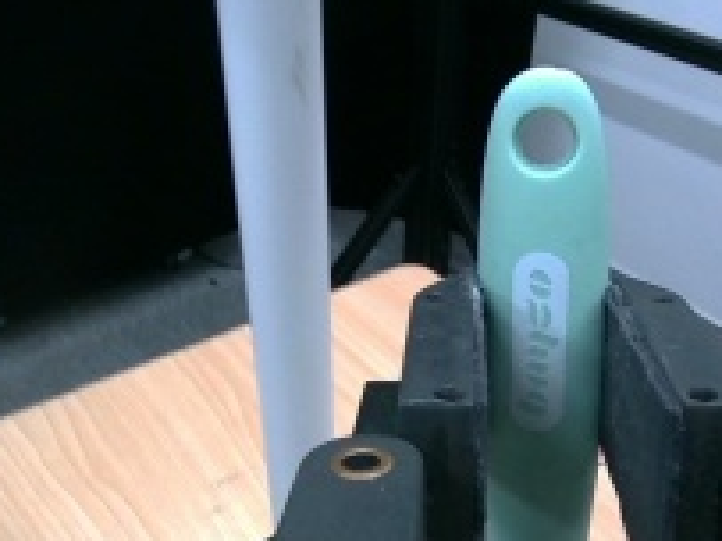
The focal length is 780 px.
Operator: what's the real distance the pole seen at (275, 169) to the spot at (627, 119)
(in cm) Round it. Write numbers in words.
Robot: One hundred fifty-seven centimetres
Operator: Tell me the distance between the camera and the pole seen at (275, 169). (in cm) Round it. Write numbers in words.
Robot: Sixteen centimetres
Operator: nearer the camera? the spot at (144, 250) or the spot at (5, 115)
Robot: The spot at (5, 115)
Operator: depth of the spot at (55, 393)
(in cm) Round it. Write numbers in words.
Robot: One hundred forty-eight centimetres
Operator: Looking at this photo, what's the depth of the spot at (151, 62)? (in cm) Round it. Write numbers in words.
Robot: One hundred forty-four centimetres
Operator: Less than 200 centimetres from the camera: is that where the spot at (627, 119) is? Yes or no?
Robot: Yes
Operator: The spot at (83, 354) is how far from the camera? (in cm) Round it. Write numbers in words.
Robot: One hundred fifty-seven centimetres
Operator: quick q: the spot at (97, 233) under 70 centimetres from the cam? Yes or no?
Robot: No
